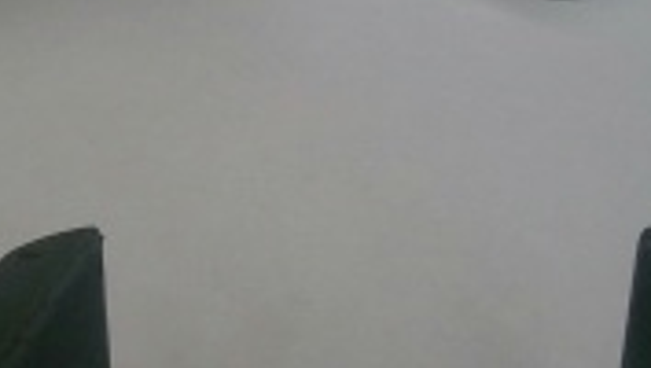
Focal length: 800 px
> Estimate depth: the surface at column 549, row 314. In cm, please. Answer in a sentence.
From the viewpoint of this photo, the surface at column 549, row 314 is 19.0 cm away.
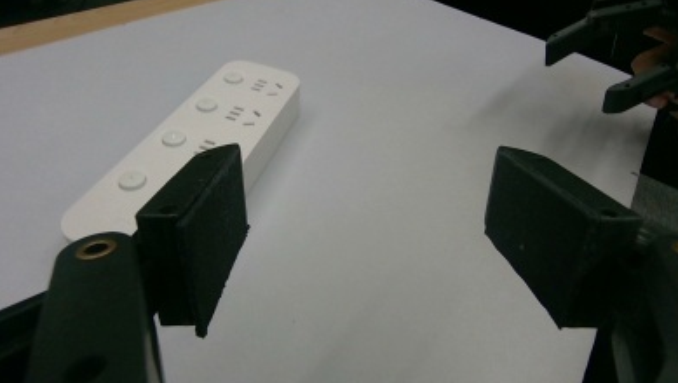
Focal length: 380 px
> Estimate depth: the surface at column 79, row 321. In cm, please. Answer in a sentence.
From the viewpoint of this photo, the surface at column 79, row 321 is 5.6 cm away.
